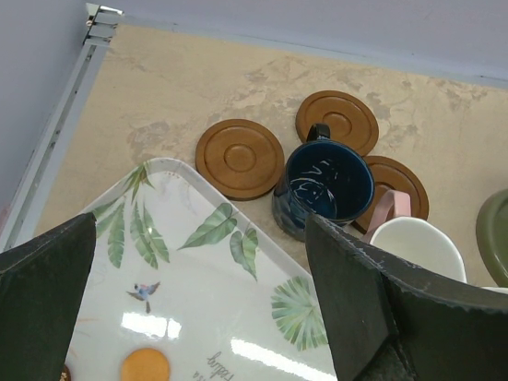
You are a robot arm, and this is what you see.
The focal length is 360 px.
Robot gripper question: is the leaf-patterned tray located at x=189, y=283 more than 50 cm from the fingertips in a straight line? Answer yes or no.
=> no
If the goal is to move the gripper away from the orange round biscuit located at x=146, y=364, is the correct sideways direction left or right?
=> right
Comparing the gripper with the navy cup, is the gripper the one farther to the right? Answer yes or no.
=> no
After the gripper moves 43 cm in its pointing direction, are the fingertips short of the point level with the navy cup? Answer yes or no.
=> no
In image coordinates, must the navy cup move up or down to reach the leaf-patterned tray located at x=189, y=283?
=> down
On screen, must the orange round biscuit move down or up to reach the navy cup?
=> up
